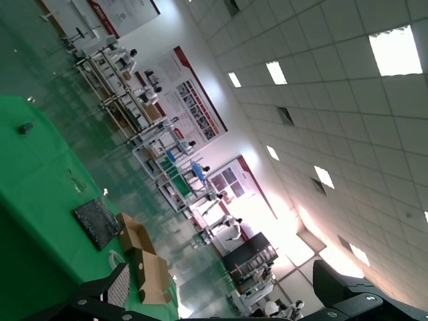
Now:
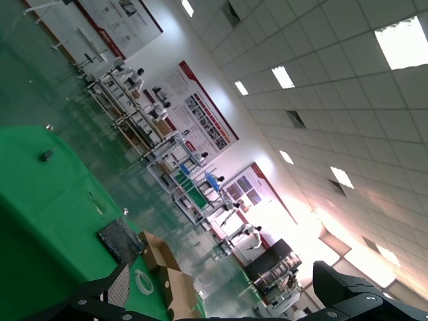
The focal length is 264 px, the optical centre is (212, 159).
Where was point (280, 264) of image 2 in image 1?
[257, 256]
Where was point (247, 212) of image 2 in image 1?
[230, 203]
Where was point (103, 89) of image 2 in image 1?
[94, 67]
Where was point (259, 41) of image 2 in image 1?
[256, 33]
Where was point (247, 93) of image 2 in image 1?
[239, 85]
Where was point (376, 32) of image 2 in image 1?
[371, 37]
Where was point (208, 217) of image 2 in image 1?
[191, 206]
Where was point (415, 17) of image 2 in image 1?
[408, 25]
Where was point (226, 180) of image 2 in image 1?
[211, 170]
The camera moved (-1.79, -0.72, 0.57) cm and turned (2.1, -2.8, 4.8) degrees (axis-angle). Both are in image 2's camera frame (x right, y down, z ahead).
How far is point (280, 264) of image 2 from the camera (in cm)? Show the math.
Match in image 1: (257, 256)
Lens distortion: small
With the camera's turn undone = (257, 256) rotated by (-2.1, 2.8, -4.8) degrees = (280, 263)
Parallax in y = 263 - 264 = -1 px, too small to triangulate
Depth ~ 854.0 cm
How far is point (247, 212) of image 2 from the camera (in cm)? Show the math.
Match in image 1: (230, 203)
Lens distortion: small
With the camera's turn undone = (230, 203) rotated by (-2.1, 2.8, -4.8) degrees = (247, 211)
Parallax in y = 211 - 212 = -1 px, too small to triangulate
Depth ~ 897.8 cm
